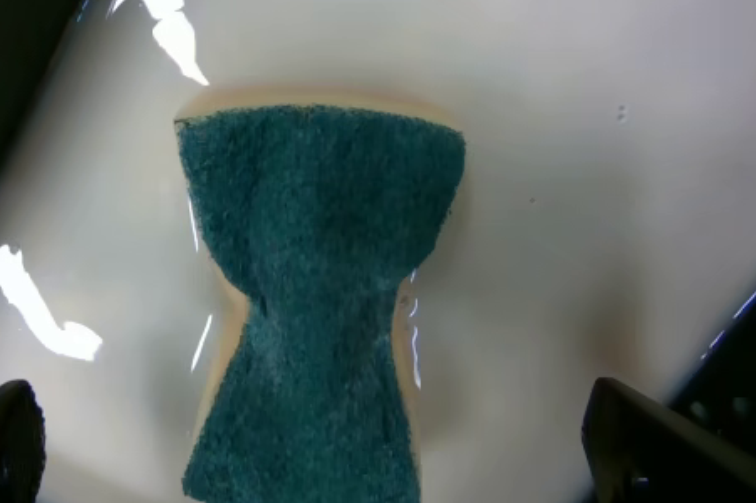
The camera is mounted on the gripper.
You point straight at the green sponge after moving 0.002 metres to the right and 0.031 metres up.
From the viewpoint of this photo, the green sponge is 0.109 metres away.
